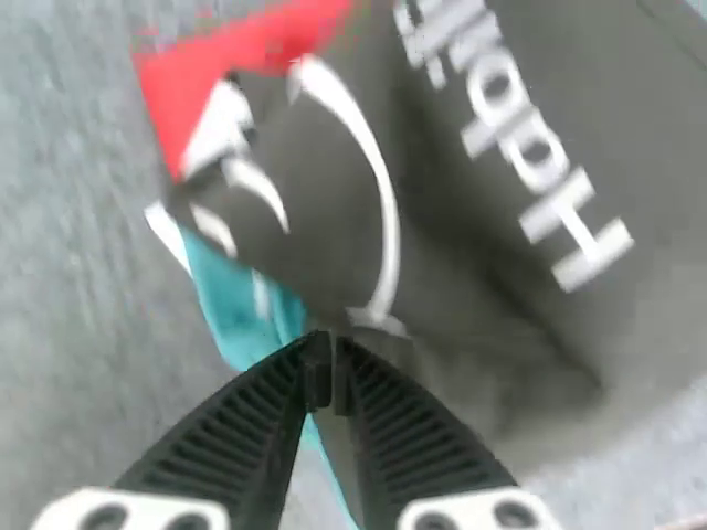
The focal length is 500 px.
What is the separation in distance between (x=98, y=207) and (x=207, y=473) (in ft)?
0.452

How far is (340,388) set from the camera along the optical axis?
0.116 metres

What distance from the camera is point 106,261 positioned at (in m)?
0.191

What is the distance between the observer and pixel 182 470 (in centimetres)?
8.4

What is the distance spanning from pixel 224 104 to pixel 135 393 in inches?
4.80

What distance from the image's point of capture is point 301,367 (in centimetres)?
11.8

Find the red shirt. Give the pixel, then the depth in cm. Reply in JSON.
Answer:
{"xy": [227, 60], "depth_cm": 16.7}

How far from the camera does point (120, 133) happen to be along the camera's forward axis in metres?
0.184

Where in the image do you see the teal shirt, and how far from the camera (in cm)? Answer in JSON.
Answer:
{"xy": [238, 314], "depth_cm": 16.9}

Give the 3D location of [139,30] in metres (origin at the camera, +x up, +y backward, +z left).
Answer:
(0.084, -0.178, 0.080)

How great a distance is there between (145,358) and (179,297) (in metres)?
0.028

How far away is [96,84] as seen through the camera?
0.179 meters

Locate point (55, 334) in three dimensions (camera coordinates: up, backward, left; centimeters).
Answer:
(-2.6, -19.1, 11.8)

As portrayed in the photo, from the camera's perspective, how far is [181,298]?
0.199 m

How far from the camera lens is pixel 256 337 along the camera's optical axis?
17.2cm

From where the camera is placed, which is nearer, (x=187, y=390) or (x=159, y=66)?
(x=159, y=66)

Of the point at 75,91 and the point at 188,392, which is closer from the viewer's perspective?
the point at 75,91

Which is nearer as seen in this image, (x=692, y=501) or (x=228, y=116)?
(x=228, y=116)

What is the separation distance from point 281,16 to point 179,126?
5.1 cm

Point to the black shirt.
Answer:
(487, 200)
